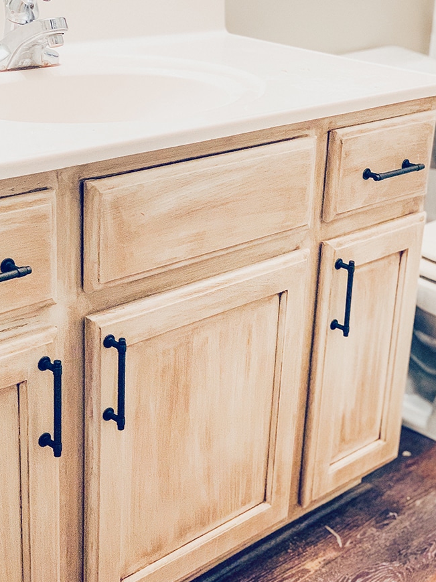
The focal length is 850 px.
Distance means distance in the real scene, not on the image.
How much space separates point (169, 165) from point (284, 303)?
1.07 feet

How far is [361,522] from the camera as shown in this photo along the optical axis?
165 centimetres

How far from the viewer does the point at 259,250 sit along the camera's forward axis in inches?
49.2

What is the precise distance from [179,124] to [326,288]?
426 millimetres

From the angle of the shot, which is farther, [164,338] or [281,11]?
[281,11]

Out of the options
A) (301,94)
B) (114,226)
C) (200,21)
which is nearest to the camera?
(114,226)

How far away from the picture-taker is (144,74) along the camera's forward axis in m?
1.39

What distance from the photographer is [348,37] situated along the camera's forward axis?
1968 millimetres

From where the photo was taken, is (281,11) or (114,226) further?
(281,11)

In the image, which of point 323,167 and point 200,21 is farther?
point 200,21

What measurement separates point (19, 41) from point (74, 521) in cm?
71

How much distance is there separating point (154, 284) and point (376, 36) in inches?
46.7

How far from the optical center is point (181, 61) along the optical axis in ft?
4.74

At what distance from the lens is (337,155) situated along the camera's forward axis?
4.25 feet

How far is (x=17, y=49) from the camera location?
1.30 metres

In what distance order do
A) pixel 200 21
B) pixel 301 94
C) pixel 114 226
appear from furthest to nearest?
pixel 200 21
pixel 301 94
pixel 114 226

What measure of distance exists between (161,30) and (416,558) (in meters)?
1.09

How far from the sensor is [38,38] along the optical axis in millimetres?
1297

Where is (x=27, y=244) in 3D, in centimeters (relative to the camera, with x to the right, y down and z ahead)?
(-21, -5, 96)

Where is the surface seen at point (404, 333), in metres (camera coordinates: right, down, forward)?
(0.35, 0.08, 1.57)

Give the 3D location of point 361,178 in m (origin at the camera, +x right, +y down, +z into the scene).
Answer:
(0.23, -0.18, 1.35)

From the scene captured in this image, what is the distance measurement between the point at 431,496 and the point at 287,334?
644 mm

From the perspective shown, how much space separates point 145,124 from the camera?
1.06 m
